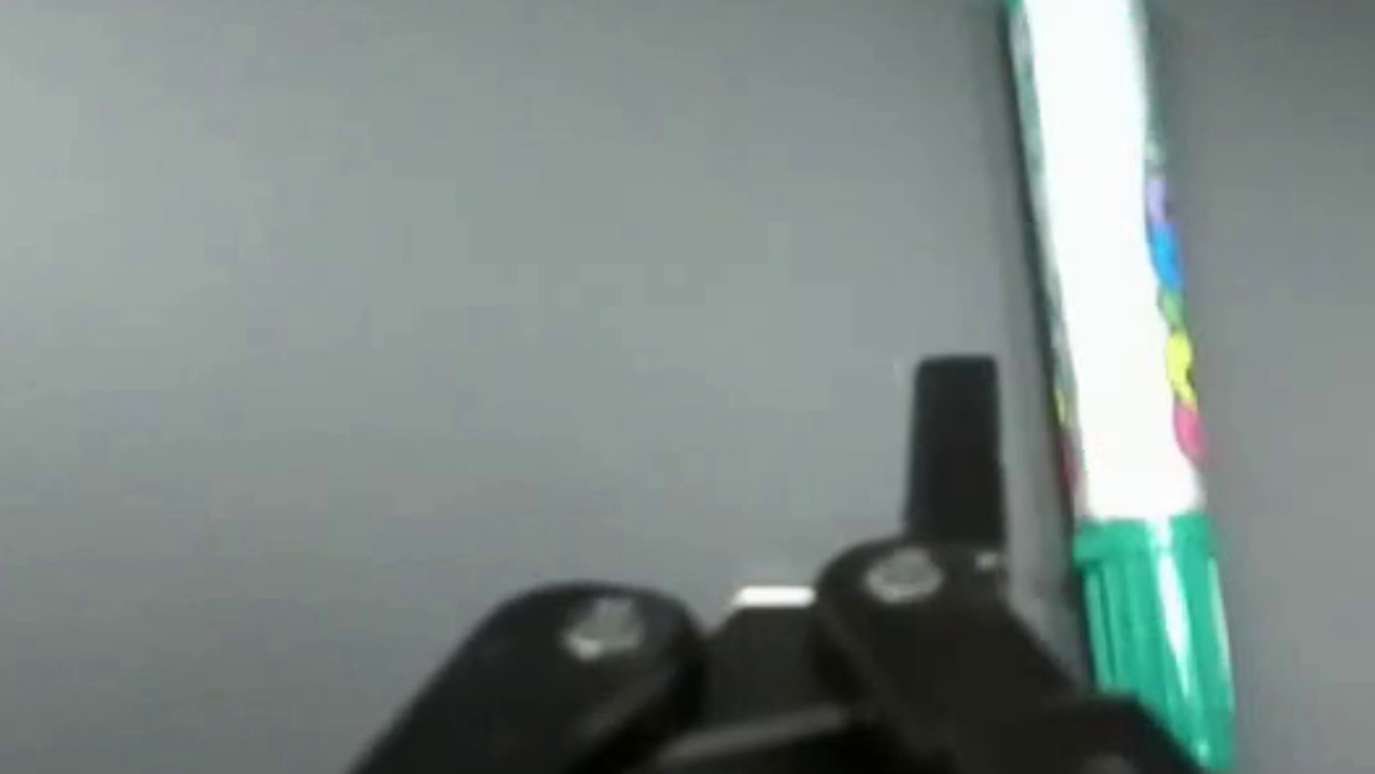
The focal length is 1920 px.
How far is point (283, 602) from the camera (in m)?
0.239
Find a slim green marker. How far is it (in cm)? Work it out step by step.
Location: (1125, 396)
Opposite edges: (1053, 352), (1187, 335)
Apparent span = sqrt((1187 - 1053)^2 + (352 - 335)^2) = 135 px
True span: about 1.8 cm
Distance = focal length * true span / apparent span = 1920 * 1.8 / 135 = 25.6 cm
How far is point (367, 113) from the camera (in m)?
0.263
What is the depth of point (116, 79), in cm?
26.2
